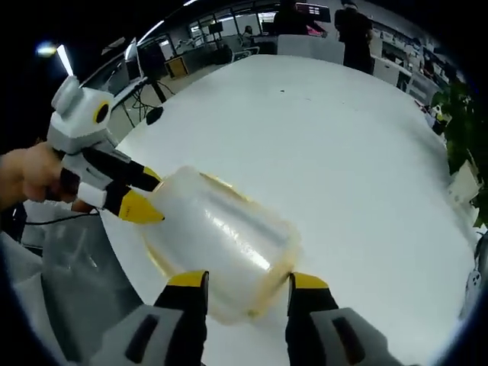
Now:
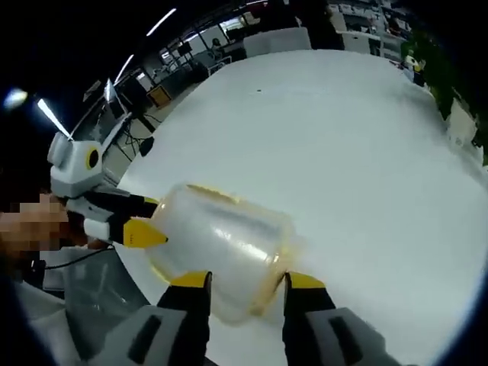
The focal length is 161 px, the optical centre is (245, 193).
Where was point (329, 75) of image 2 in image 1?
[354, 96]
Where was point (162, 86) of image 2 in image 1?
[183, 58]
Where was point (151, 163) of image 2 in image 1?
[156, 134]
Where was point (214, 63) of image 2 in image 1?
[240, 50]
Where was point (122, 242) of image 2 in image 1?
[117, 213]
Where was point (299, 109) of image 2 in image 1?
[318, 121]
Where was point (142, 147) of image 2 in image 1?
[149, 115]
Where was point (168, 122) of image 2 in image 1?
[181, 96]
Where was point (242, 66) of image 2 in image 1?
[270, 61]
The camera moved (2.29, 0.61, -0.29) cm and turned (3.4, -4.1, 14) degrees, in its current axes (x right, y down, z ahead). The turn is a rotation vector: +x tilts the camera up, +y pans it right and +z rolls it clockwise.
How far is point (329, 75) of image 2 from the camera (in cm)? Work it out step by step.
Match in image 1: (354, 96)
Lens distortion: too large to triangulate
Estimated depth ≈ 33.2 cm
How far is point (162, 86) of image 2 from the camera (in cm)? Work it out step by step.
Match in image 1: (183, 58)
Lens distortion: too large to triangulate
Estimated depth ≈ 358.2 cm
